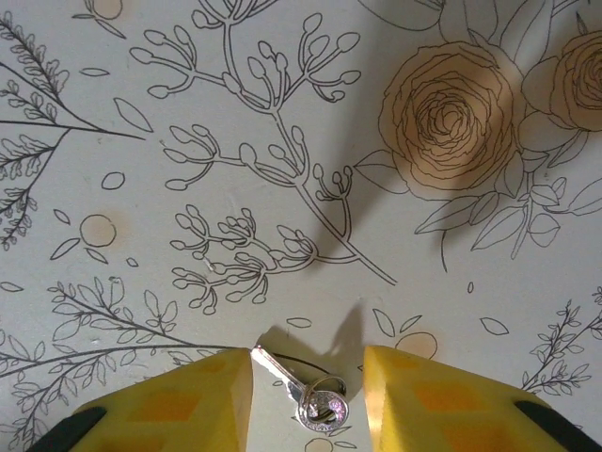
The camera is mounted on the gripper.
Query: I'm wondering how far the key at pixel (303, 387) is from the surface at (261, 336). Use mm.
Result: about 20mm
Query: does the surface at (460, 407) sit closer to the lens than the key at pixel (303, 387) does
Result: yes
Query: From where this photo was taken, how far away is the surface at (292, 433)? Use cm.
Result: about 10.9cm
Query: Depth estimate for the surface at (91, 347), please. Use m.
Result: about 0.100m
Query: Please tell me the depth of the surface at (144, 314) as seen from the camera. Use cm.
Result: about 10.0cm
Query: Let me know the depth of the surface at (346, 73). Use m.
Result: about 0.093m
